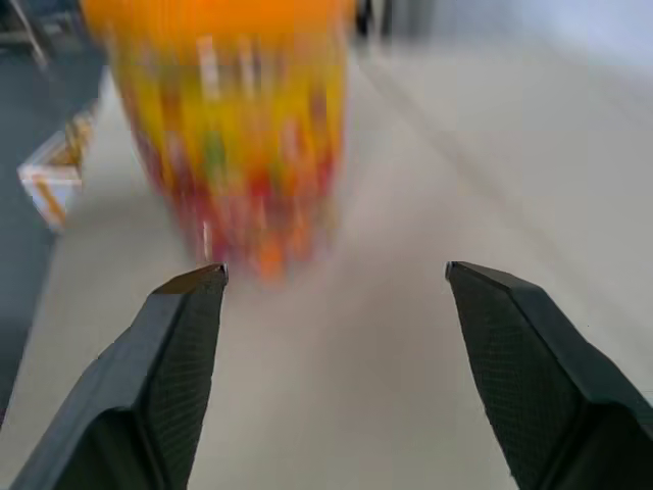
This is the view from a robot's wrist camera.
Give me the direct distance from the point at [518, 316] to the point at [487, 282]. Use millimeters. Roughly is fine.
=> Around 14 mm.
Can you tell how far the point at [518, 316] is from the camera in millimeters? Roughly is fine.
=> Around 70 mm.
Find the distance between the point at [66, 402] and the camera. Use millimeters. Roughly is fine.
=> Around 58 mm.
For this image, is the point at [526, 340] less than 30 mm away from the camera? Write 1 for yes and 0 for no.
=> 0
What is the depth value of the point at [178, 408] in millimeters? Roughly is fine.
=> Around 67 mm.
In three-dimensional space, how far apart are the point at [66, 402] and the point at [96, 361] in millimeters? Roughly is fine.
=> Around 7 mm.
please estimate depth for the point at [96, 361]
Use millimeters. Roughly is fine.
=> Around 62 mm.
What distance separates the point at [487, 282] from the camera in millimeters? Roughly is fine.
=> Around 83 mm.
